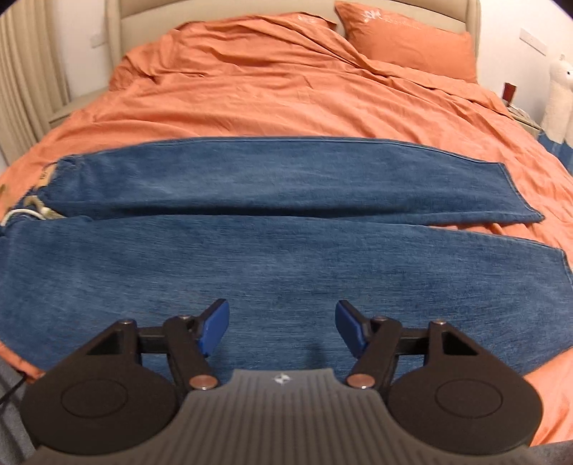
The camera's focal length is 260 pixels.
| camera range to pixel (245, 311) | 22.1 cm |
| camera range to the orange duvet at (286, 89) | 61.5 cm |
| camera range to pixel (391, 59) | 83.9 cm |
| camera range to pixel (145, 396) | 4.7 cm |
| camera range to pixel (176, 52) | 76.3 cm |
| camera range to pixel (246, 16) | 76.8 cm |
